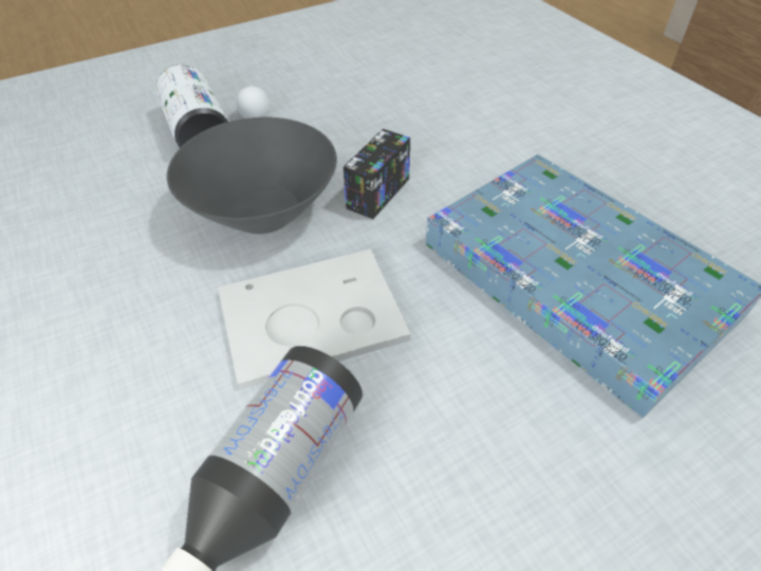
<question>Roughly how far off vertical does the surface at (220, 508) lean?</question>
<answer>56°</answer>
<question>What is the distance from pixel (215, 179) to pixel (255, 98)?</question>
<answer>6.1 in</answer>
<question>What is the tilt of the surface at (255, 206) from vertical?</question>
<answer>90°</answer>
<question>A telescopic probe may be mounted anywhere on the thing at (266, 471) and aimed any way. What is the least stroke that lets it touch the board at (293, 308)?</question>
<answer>0.5 in</answer>
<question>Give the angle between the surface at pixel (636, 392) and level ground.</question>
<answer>90°</answer>
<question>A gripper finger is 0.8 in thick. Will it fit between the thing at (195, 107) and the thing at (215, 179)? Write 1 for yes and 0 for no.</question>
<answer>1</answer>
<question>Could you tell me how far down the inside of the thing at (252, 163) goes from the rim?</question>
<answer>2.3 in</answer>
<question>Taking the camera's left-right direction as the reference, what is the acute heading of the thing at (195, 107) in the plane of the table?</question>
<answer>64°</answer>
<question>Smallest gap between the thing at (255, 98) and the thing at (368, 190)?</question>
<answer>7.3 in</answer>
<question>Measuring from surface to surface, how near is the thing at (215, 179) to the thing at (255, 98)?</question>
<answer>3.8 in</answer>
